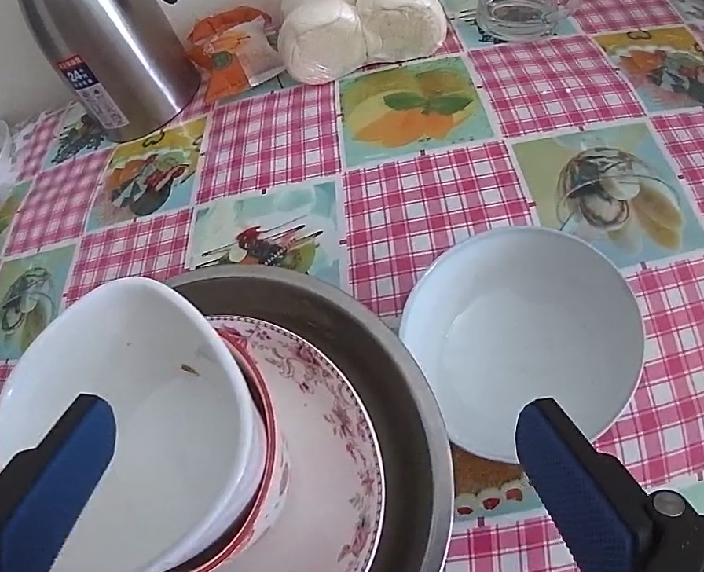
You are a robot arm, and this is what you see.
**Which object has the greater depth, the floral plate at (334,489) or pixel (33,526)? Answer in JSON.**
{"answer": "floral plate at (334,489)"}

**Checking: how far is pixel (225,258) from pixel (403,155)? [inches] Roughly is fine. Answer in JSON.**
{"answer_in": 6}

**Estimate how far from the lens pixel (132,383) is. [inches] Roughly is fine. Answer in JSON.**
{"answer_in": 8}

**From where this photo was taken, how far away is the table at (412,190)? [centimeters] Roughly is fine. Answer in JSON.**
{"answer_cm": 33}

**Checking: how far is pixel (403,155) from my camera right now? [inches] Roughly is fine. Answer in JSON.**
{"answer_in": 14}

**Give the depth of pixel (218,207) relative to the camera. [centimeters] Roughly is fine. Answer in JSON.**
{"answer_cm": 37}

